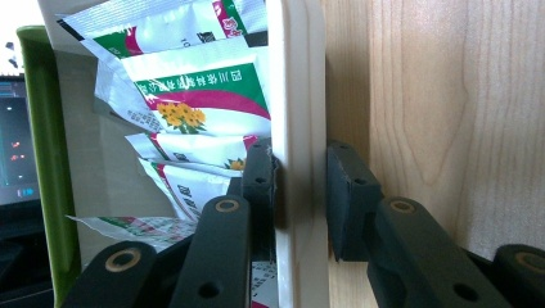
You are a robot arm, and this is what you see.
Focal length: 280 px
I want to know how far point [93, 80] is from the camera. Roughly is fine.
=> 16 cm
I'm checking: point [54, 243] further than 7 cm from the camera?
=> Yes
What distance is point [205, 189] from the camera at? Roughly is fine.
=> 12 cm
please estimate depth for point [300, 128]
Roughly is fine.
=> 8 cm
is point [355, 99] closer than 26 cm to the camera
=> Yes
